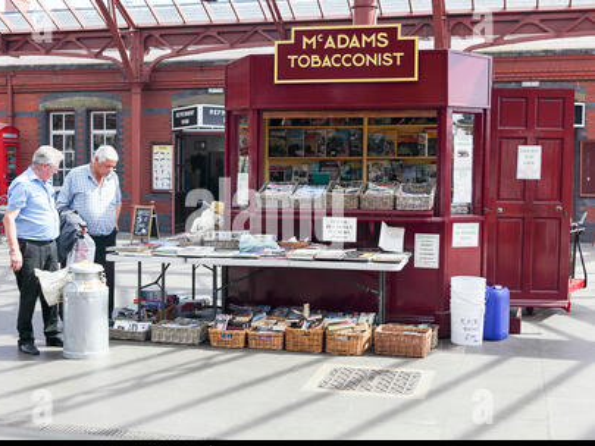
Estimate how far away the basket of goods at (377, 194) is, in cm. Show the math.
Endpoints: (359, 196), (395, 196)
Real size ≈ 34.1 cm
Apparent size = 395 - 359 = 36 px
Focal length ≈ 780 px
Distance from the camera = focal length * real size / apparent size = 780 * 34.1 / 36 = 738.8 cm
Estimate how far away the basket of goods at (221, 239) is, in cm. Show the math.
Endpoints: (202, 240), (239, 240)
Real size ≈ 35.9 cm
Apparent size = 239 - 202 = 37 px
Distance from the camera = focal length * real size / apparent size = 780 * 35.9 / 37 = 756.8 cm
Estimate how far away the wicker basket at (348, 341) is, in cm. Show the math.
Endpoints: (324, 341), (371, 341)
Real size ≈ 39.6 cm
Apparent size = 371 - 324 = 47 px
Distance from the camera = focal length * real size / apparent size = 780 * 39.6 / 47 = 657.2 cm
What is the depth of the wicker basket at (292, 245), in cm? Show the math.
Endpoints: (278, 244), (310, 244)
Real size ≈ 30.5 cm
Apparent size = 310 - 278 = 32 px
Distance from the camera = focal length * real size / apparent size = 780 * 30.5 / 32 = 743.4 cm
